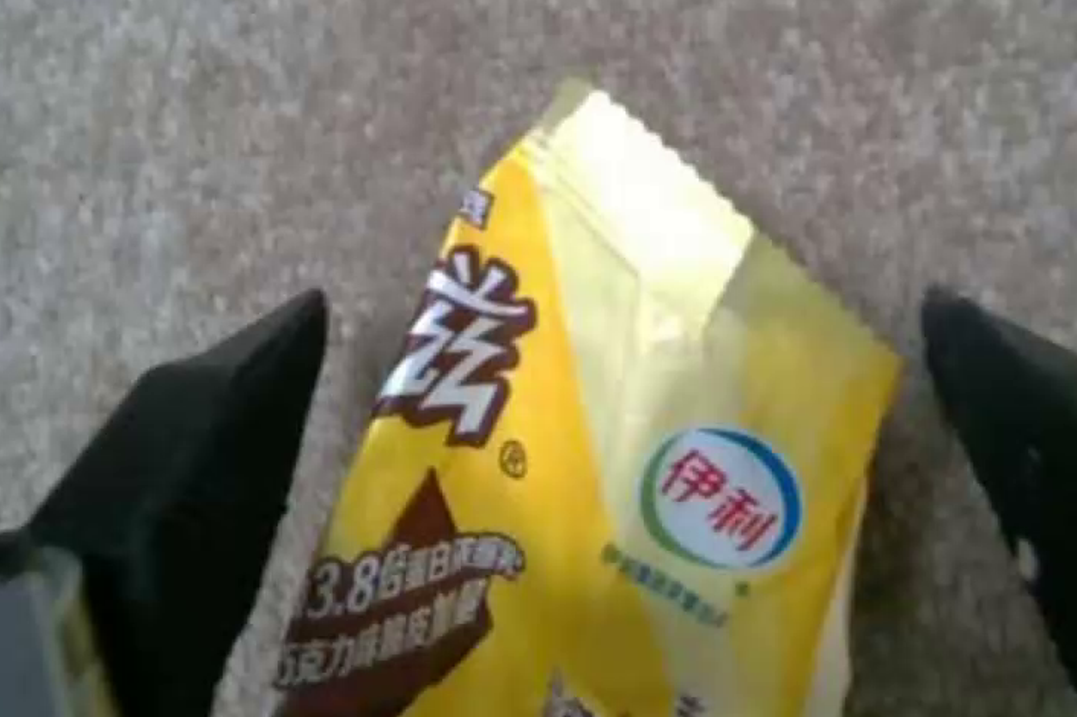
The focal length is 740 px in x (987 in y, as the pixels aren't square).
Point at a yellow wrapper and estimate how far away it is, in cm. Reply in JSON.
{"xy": [615, 488], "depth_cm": 10.1}
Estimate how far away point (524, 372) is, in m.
0.103
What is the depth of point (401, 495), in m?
0.102
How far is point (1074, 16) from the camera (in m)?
0.122
